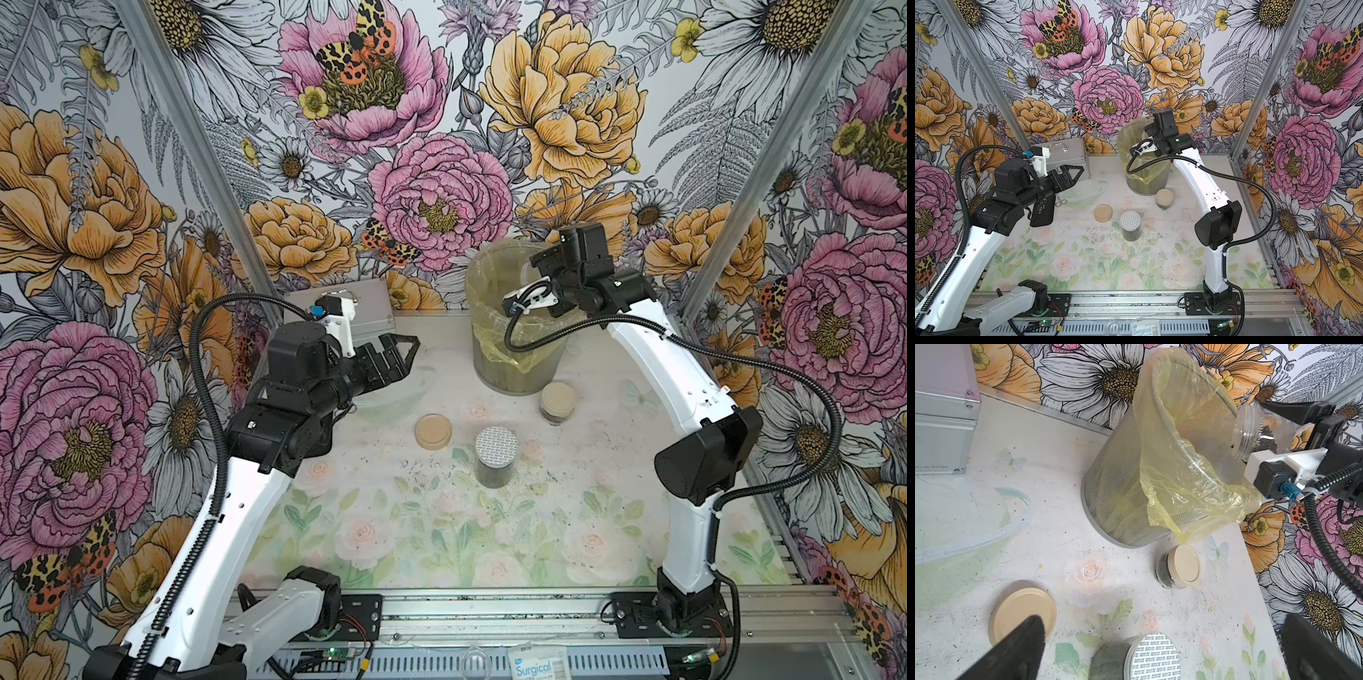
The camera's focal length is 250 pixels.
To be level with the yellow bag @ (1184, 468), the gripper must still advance 22.1 centimetres.
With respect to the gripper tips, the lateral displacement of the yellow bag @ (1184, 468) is 2.2 centimetres to the right.
